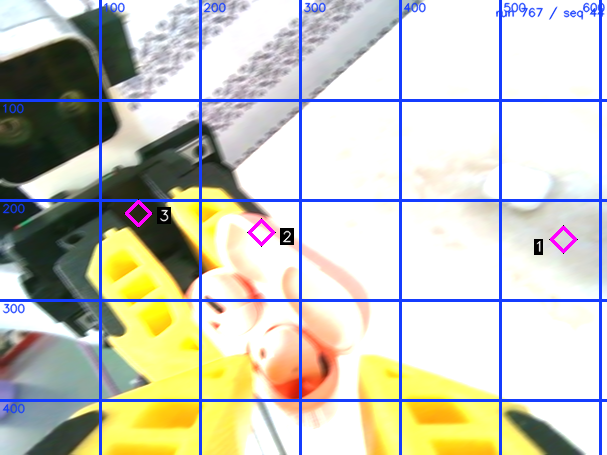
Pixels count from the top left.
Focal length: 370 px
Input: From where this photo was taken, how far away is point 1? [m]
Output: 0.361
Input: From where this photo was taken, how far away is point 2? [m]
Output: 0.108
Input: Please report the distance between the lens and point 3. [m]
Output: 0.157
